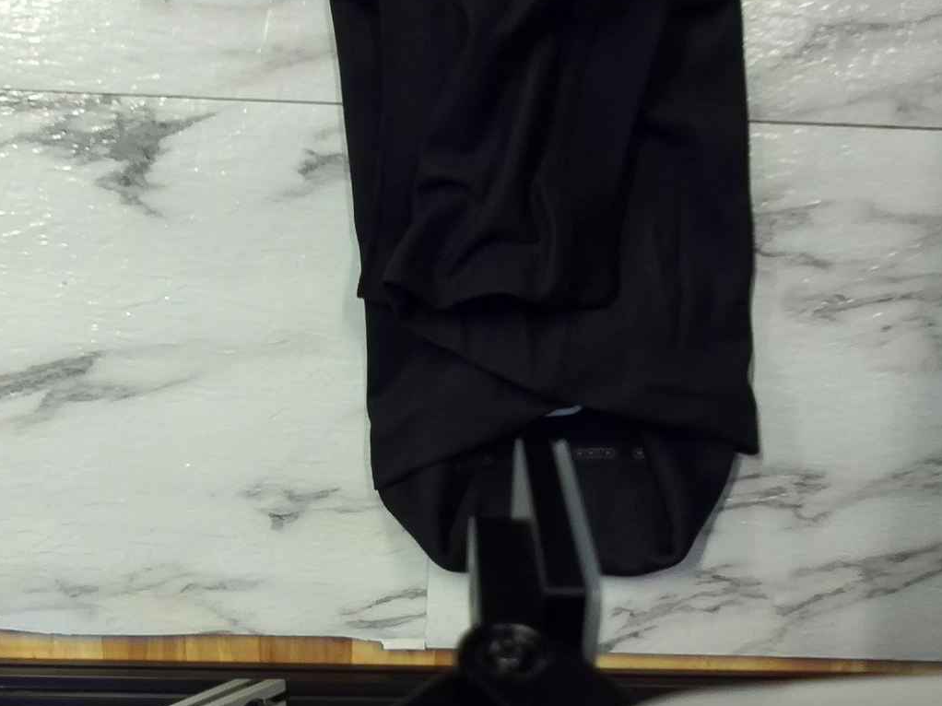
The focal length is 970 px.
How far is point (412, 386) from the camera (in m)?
0.47
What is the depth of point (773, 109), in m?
0.46
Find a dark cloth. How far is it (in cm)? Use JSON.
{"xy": [541, 70], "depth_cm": 41.4}
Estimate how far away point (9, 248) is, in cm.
46.5
